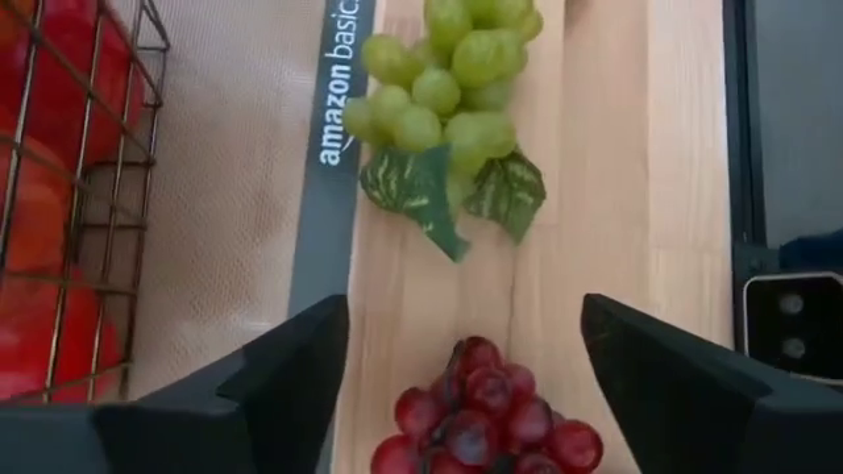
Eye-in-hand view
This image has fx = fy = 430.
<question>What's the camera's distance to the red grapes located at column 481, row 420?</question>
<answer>153 mm.</answer>
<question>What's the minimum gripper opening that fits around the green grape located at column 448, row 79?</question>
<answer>18 mm.</answer>
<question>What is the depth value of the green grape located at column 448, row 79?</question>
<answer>156 mm.</answer>
